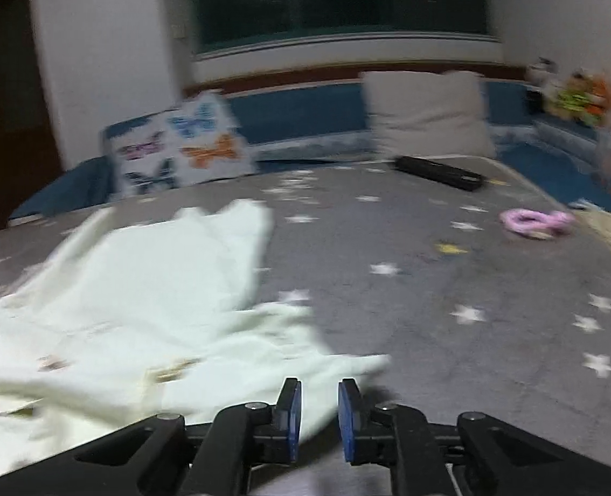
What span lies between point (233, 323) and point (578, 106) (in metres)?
1.968

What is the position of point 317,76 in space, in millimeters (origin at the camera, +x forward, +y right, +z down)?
(2206, 65, -1009)

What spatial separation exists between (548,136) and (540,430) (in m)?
1.937

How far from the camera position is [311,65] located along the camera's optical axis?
2399 millimetres

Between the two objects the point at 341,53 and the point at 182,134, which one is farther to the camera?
the point at 341,53

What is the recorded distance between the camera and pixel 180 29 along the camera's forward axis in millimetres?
2100

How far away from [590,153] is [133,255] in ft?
5.505

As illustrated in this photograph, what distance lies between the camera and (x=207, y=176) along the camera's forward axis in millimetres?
1665

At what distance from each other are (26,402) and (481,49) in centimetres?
294.3

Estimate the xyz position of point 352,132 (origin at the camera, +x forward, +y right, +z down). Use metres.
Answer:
(1.924, 0.226, -0.576)

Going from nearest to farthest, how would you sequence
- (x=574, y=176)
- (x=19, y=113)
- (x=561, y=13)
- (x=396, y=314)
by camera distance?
(x=396, y=314), (x=574, y=176), (x=561, y=13), (x=19, y=113)

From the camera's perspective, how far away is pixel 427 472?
0.060m

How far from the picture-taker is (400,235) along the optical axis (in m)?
0.418

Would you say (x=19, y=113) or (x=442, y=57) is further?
(x=442, y=57)

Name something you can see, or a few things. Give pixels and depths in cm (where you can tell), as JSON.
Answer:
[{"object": "black remote", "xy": [441, 173], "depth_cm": 55.0}, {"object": "pink hair tie", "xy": [535, 223]}]

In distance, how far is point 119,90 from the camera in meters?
1.924

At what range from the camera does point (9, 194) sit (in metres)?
2.152

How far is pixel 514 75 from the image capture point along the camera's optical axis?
2.091 metres
